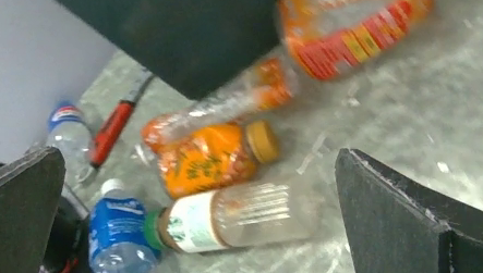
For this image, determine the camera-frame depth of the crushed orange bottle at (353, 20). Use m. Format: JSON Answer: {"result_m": 0.442}
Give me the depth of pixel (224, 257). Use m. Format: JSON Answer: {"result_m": 0.451}
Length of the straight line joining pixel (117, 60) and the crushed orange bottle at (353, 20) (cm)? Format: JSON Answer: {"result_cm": 48.8}
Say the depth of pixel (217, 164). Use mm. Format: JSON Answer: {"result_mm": 459}
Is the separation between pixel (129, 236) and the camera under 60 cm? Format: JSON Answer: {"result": true}
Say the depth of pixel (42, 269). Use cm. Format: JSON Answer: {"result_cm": 57.4}
